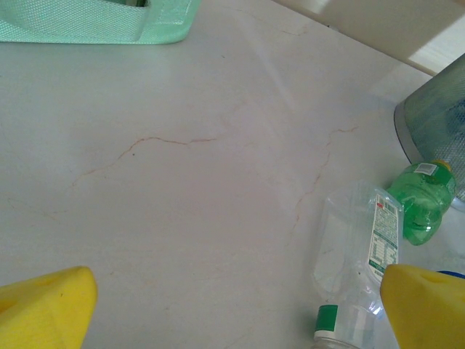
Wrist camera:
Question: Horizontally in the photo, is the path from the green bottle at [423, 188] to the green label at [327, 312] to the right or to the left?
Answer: left

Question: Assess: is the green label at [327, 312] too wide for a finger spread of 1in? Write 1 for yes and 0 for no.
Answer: 0

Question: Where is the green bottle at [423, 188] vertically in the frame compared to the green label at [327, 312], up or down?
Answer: up

